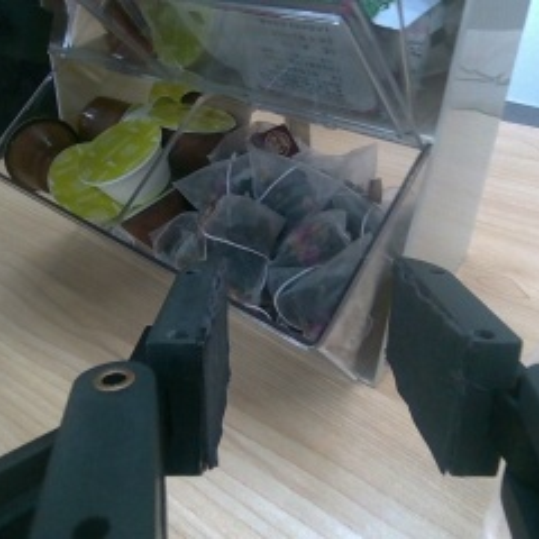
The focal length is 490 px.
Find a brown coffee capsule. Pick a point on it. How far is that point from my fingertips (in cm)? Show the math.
Where the fingertips would meet: pixel (307, 297), depth ≈ 11.2 cm
Brown coffee capsule: pixel (43, 135), depth ≈ 31.7 cm
Ahead = object depth − fingertip depth = 31.7 − 11.2 = 20.5 cm
Right of the fingertips ≈ -15.5 cm
Down from the fingertips ≈ -9.3 cm
Straight-line distance = √(ahead² + right² + down²) = √(20.5² + (-15.5)² + (-9.3)²) = 27.3 cm
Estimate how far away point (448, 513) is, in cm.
20.8
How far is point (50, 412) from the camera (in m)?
0.261
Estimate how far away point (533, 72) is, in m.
1.590
